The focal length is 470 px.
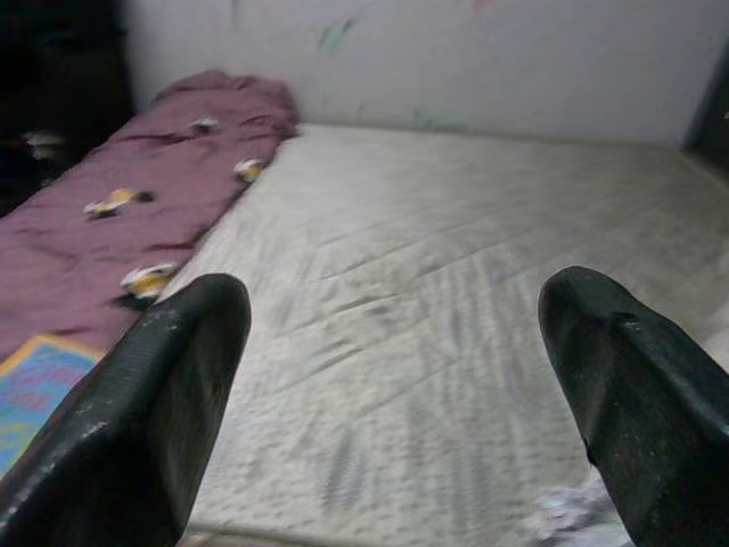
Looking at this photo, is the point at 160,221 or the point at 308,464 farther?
the point at 160,221

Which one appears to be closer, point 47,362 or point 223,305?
point 223,305

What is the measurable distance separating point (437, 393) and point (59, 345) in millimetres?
507

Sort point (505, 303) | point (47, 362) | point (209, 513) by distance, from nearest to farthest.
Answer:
1. point (209, 513)
2. point (47, 362)
3. point (505, 303)

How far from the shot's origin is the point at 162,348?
0.067 meters

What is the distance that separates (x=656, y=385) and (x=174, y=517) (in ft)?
0.236

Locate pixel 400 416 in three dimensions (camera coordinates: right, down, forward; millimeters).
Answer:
(40, 177, 581)

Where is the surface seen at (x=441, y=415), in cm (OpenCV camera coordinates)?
(9.2, 17.7, 58.4)

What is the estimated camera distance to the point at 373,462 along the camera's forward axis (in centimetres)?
53.0

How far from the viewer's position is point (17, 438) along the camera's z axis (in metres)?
0.516

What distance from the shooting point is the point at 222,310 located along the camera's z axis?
8.8 cm

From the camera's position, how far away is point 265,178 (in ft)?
3.765

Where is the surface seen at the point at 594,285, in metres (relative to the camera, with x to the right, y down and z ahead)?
(0.043, 0.002, 0.089)

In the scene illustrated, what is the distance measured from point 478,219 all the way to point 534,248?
0.482 feet

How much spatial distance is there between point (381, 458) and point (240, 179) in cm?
79.2

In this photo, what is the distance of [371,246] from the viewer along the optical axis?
908 millimetres

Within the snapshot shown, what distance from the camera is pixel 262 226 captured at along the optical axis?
95.5 cm

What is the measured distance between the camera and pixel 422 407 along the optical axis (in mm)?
594

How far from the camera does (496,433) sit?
0.564 meters

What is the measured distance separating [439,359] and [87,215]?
75.9cm

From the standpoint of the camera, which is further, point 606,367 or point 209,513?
point 209,513

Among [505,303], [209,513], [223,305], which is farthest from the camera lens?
[505,303]

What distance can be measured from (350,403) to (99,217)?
675mm
